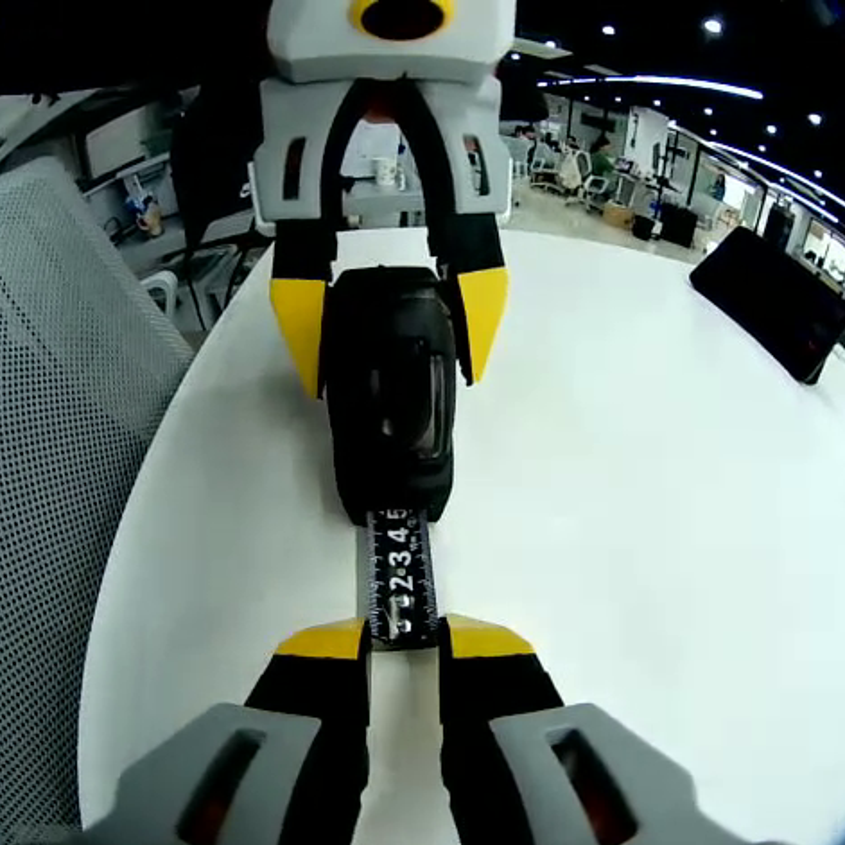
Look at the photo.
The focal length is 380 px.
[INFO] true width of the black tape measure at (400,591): 21 mm
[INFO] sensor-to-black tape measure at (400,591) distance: 122 mm
